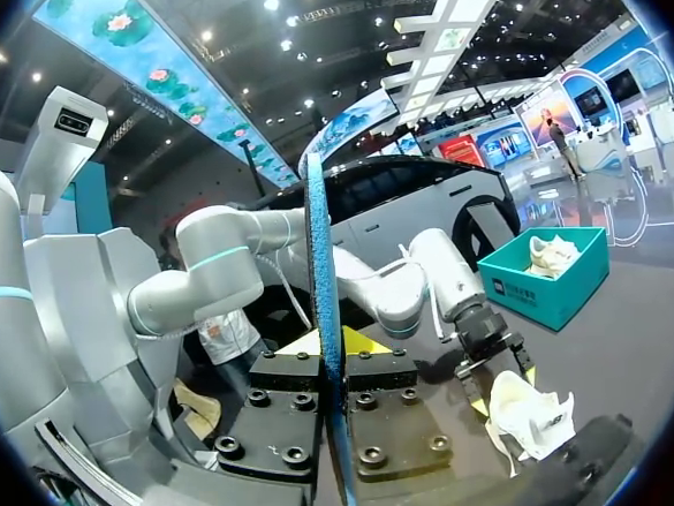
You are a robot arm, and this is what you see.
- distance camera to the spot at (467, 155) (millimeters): 5585
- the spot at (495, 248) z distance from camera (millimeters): 921
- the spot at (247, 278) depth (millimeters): 391
